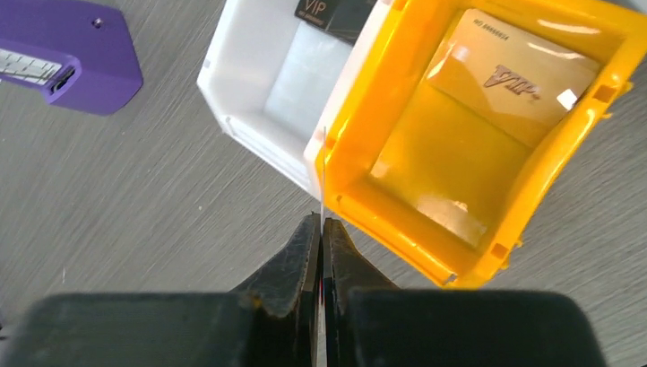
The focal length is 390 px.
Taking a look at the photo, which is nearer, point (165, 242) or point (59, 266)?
point (165, 242)

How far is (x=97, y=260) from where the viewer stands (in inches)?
20.50

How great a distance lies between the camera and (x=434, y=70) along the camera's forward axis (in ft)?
0.872

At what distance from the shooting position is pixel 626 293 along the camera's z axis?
23.7 centimetres

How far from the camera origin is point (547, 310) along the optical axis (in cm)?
3.2

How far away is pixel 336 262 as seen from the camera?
0.309 ft

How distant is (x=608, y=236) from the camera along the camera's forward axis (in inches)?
9.41

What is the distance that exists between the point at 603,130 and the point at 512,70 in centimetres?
6.8

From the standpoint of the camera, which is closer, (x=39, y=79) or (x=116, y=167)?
(x=39, y=79)

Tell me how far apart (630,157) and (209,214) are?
1.178 ft

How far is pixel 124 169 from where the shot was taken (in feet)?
1.567

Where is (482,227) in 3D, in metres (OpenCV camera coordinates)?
(0.114, 0.031, 0.275)

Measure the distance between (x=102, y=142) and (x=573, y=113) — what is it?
20.10 inches

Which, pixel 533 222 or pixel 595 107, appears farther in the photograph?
pixel 533 222

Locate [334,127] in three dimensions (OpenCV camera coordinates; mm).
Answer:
(7, -34, 239)

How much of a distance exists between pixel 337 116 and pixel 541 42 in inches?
5.14

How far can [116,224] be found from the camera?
49.4 cm
